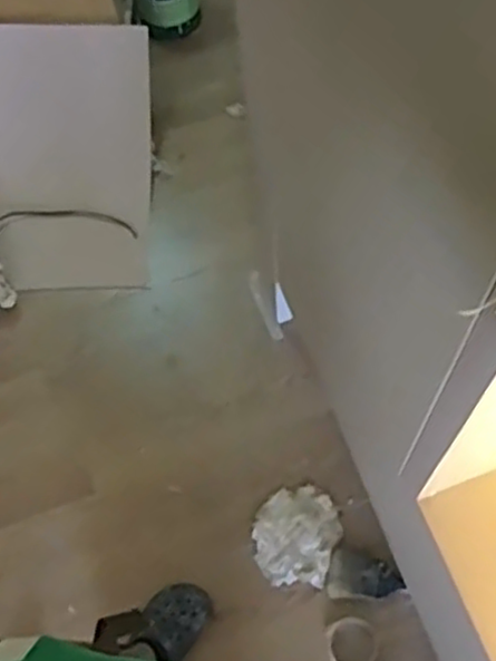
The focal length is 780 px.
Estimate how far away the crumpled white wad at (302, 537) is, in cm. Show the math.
Edges: (310, 484), (310, 587)
True span: about 19.6 cm
Apparent span = 587 - 484 = 103 px
Distance from the camera = focal length * true span / apparent span = 780 * 19.6 / 103 = 148.4 cm
